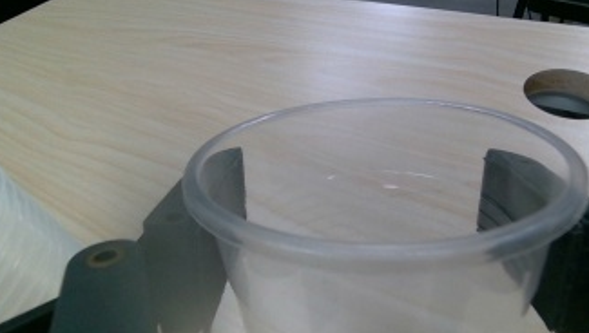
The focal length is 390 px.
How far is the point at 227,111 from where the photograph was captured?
0.873 feet

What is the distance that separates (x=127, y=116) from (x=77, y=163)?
0.153 ft

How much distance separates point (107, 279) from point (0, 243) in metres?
0.07

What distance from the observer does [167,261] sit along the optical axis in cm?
7.9

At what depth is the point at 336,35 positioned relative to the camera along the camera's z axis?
1.026ft

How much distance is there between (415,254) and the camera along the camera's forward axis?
0.06 meters

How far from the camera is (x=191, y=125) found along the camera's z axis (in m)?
0.26

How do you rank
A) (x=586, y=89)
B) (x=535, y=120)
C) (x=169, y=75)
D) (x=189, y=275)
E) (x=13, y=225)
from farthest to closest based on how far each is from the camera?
(x=169, y=75) → (x=586, y=89) → (x=535, y=120) → (x=13, y=225) → (x=189, y=275)

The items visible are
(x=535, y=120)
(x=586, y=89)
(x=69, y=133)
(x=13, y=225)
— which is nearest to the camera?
(x=13, y=225)

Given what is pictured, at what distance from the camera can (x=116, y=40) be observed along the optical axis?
373 millimetres

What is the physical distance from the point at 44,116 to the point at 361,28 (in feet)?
0.82

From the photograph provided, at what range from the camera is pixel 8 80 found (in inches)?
13.97

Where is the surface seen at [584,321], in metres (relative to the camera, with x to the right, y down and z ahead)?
(0.058, 0.031, 0.074)

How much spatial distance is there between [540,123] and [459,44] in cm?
9.5

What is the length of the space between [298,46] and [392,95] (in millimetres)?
100

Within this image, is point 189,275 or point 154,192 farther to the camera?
point 154,192

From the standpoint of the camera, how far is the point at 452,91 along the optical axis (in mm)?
239

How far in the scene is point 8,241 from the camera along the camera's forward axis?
0.11 m

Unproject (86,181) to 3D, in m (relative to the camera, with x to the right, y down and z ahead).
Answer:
(-0.122, 0.009, 0.243)

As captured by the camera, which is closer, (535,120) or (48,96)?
(535,120)

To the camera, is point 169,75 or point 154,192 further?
point 169,75

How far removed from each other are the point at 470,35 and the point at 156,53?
0.26 m

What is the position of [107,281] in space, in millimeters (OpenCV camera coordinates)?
(-29, 18, 65)
